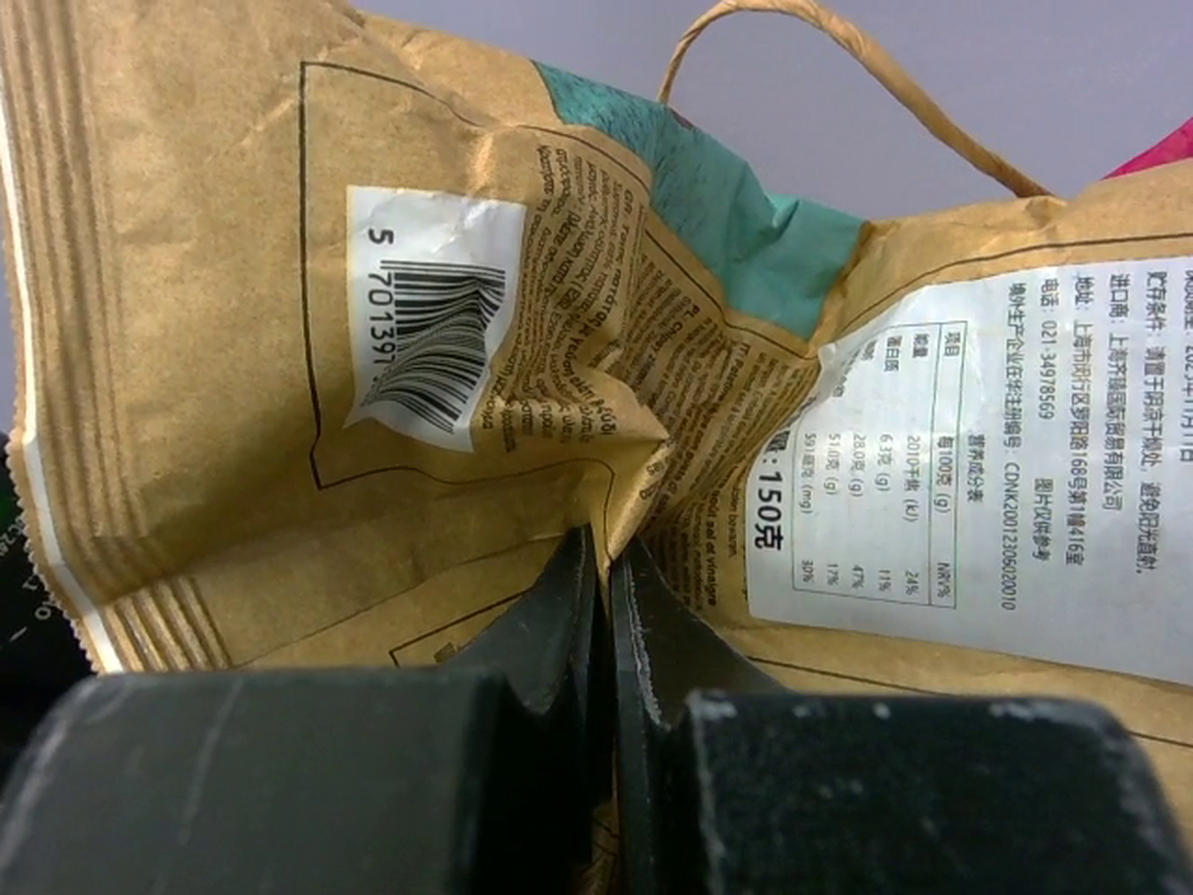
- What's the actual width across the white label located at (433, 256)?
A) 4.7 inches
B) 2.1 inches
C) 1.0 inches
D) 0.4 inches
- C
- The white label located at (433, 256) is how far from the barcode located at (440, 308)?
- 0.3 inches.
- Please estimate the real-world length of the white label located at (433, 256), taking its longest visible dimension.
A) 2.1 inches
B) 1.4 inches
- B
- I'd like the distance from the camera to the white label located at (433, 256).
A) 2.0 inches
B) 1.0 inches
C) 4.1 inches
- C
